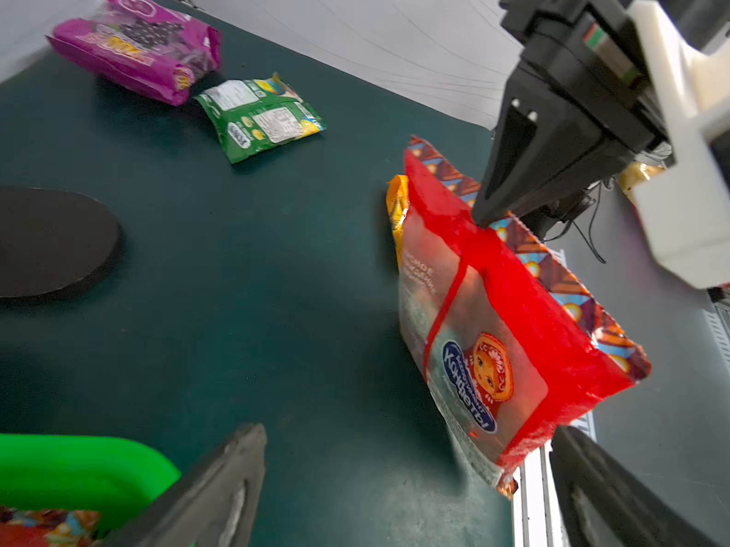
how much to nudge the hand left or right for the green basket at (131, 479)
A rough figure will do.

169 mm left.

How much farther forward along the gripper's axis is the red candy bag at (522, 352) than the fingertips? A rough figure will do.

Roughly 89 mm.

Give me the range from the camera to the green basket. A rough figure will do.

Roughly 189 mm.

Does the red candy bag at (522, 352) lie on the left-hand or right-hand side of the gripper?

Right.

